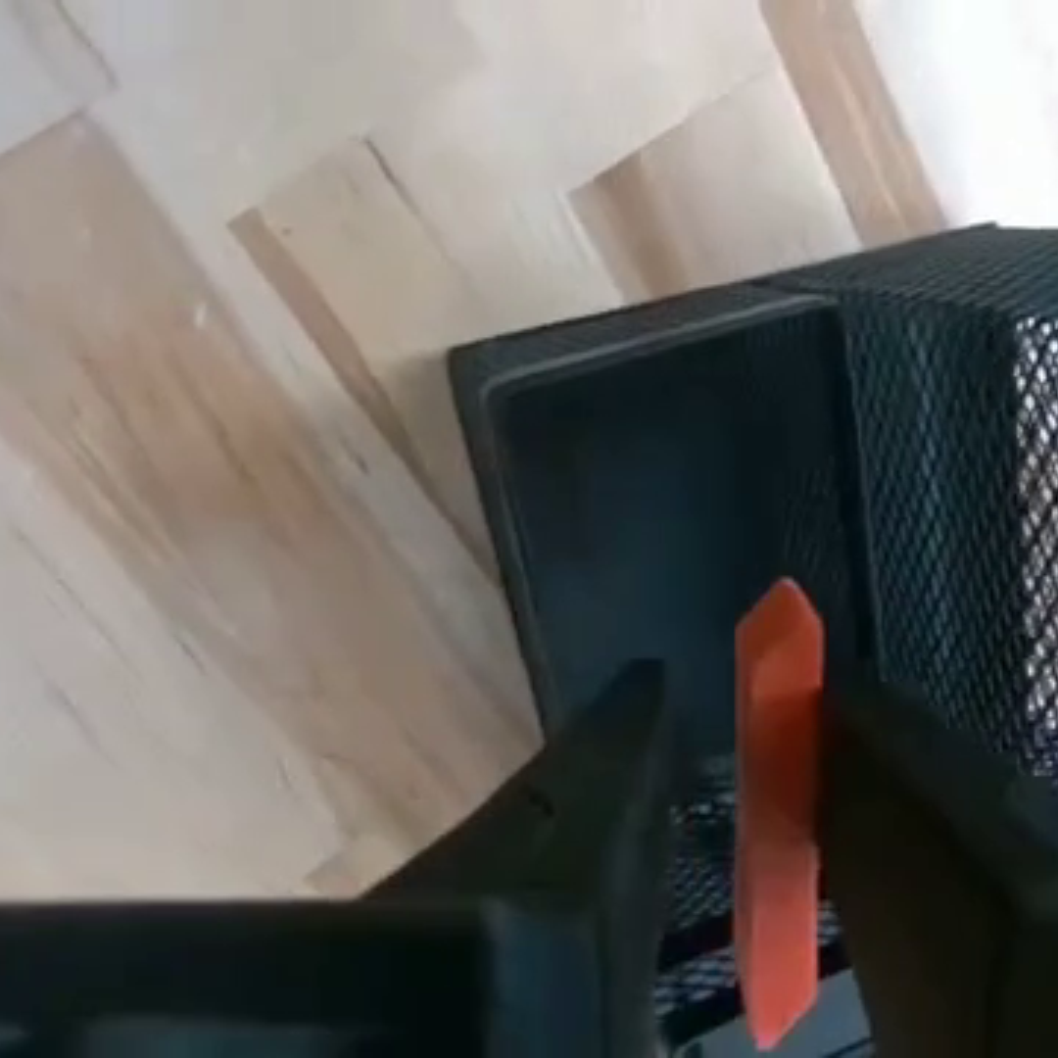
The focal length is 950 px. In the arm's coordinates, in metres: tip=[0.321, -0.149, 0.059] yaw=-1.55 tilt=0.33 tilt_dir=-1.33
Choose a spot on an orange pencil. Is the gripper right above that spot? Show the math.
Orange pencil: pixel (774, 794)
Spot straight below the gripper: (603, 529)
Gap right in the picture ≈ -0.005 m (measured in the arm's xy plane; from this camera angle, the point appears right of the landing spot)
Gap up in the picture ≈ -0.004 m
Picture right, in the arm's axes = (cos(yaw), sin(yaw)) = (cos(-1.55), sin(-1.55)) = (0.021, -1.000)
Picture up, in the arm's axes = (-sin(yaw), cos(yaw)) = (1.000, 0.021)
Move = gap right · picture right + gap up · picture up = -0.005 · (0.021, -1.000) + (-0.004) · (1.000, 0.021) = (-0.004, 0.005) m
New position = tip + move = (0.321, -0.149) + (-0.004, 0.005) = (0.317, -0.144) m
Distance to move = √((-0.004)² + 0.005²) = 0.006 m
Lined up (within 0.02 m)? 0.006 < 0.02, so yes
